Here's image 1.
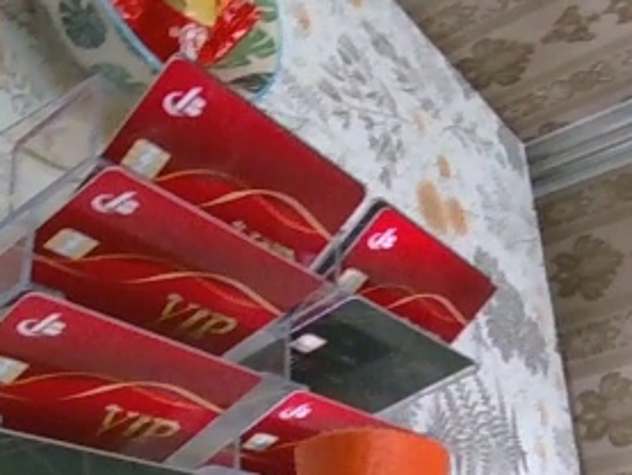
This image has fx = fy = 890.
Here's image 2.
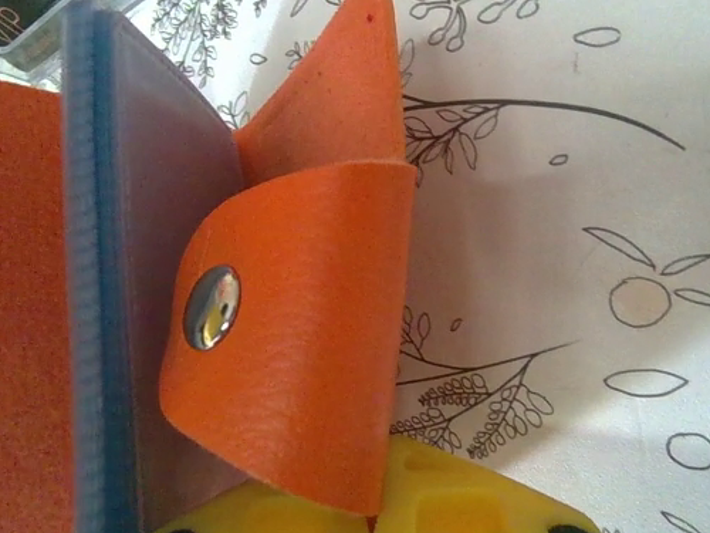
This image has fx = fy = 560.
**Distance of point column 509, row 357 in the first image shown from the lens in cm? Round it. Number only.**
65

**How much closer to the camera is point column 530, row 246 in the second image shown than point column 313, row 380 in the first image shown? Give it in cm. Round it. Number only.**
23

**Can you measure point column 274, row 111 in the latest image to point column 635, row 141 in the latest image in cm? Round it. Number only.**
6

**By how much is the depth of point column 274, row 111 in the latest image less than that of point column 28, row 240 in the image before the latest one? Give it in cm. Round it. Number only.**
11

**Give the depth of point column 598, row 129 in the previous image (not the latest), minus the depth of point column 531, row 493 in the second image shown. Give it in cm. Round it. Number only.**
77

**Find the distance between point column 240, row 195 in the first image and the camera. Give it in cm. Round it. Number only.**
26

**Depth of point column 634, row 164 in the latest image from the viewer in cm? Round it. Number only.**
8

